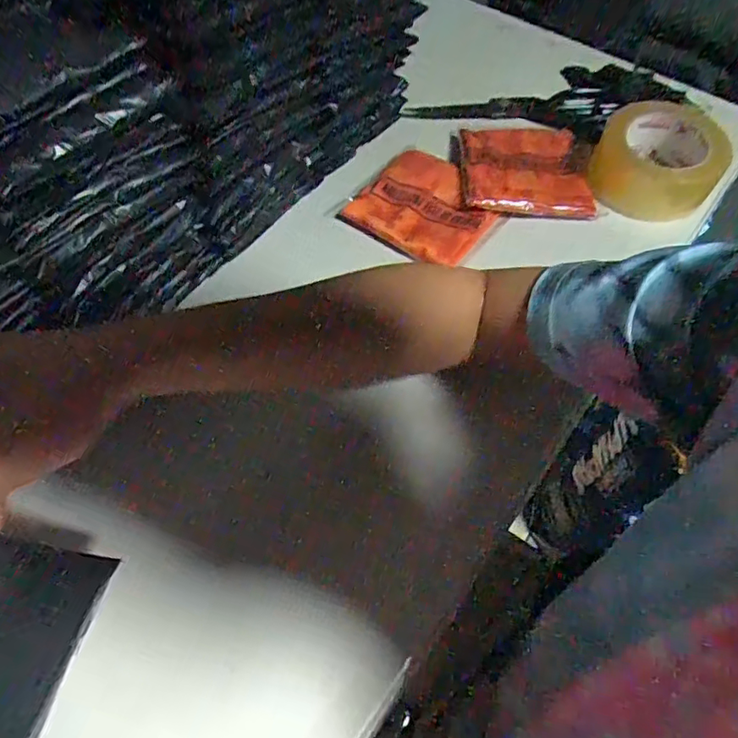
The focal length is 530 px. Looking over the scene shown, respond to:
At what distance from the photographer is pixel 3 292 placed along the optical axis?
1.091 feet

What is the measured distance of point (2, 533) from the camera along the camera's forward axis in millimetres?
250

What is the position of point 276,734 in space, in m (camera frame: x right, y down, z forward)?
(-0.055, 0.216, 0.312)

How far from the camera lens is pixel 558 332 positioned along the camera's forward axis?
0.320 metres

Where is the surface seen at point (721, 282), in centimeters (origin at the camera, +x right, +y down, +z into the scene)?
(17.0, -4.2, 25.4)

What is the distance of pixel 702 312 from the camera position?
0.845ft

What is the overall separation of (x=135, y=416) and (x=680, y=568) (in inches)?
14.05

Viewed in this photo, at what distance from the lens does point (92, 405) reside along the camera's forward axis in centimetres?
37.6

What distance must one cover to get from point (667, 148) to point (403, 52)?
0.964 ft

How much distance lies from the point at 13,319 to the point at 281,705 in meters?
0.296

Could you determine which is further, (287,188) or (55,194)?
(287,188)

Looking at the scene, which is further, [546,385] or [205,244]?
[205,244]

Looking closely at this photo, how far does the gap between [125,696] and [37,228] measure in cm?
29.4

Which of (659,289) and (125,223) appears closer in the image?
(659,289)

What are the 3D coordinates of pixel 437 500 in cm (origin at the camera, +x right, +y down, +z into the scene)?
(5.3, 10.0, 40.2)

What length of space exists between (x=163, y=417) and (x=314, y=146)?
28.3cm

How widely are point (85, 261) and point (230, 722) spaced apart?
12.32 inches

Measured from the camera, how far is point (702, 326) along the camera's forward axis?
25.8 centimetres

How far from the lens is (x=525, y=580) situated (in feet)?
1.251

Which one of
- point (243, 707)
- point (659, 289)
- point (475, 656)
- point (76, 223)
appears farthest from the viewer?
point (475, 656)

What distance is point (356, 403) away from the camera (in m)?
0.401

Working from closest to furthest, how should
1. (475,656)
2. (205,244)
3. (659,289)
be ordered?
(659,289), (475,656), (205,244)

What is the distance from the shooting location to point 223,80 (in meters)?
0.403
